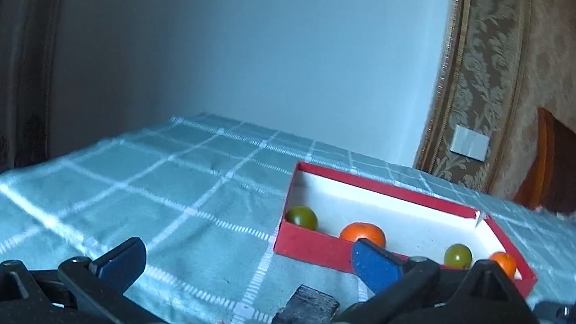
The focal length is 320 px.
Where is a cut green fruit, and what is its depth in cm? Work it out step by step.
Location: (301, 215)
Endpoints: (287, 211), (317, 221)
Apparent size = √((317 − 287)² + (221 − 211)²) = 32 px
Actual size ≈ 3.1 cm
Distance = focal length × actual size ÷ apparent size = 320 × 3.1 ÷ 32 = 31.0 cm
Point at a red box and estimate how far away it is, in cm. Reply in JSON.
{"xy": [419, 223], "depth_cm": 38.9}
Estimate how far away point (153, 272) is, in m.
0.215
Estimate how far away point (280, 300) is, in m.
0.219
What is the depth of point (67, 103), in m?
0.902
